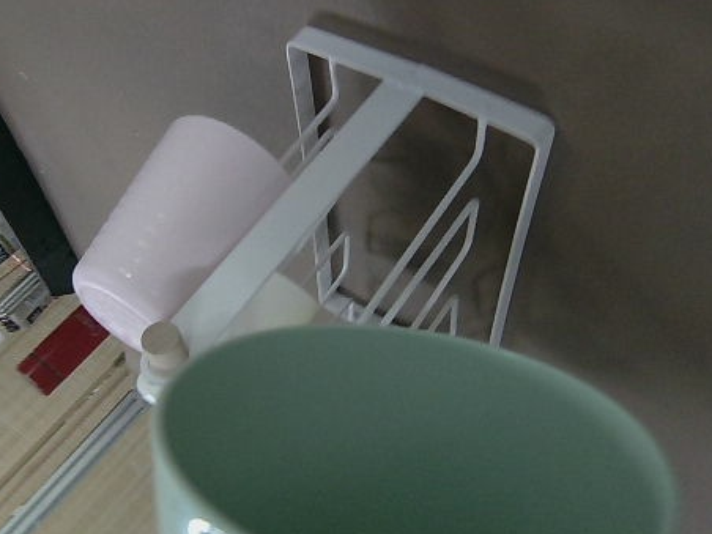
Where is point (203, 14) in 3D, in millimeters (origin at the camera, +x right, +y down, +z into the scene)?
(-82, -137, 391)

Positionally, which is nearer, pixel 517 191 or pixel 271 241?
pixel 271 241

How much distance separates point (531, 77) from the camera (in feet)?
0.989

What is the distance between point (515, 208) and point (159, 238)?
0.568ft

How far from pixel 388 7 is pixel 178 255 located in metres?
0.139

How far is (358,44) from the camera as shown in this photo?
335 mm

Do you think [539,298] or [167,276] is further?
[539,298]

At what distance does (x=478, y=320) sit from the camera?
0.459 m

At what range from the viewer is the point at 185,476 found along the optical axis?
17.3cm

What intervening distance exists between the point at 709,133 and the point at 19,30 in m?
0.472

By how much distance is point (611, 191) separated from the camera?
32.1cm

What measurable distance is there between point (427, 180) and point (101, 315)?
179 mm

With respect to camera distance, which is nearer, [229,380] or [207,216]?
[229,380]

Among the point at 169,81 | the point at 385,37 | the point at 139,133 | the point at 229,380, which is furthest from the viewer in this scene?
the point at 139,133

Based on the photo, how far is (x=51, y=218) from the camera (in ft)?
2.665

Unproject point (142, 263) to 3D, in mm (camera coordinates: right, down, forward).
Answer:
(-89, -1, 298)

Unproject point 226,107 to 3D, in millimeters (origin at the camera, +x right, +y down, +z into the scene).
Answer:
(-80, -98, 447)

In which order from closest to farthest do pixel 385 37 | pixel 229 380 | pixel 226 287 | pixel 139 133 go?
1. pixel 229 380
2. pixel 226 287
3. pixel 385 37
4. pixel 139 133

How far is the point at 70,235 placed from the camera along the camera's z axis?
0.833 m

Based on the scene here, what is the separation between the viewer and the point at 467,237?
0.401m

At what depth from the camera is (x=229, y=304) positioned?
27.3 centimetres

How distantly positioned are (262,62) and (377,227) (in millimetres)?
121

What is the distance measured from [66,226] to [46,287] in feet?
0.380
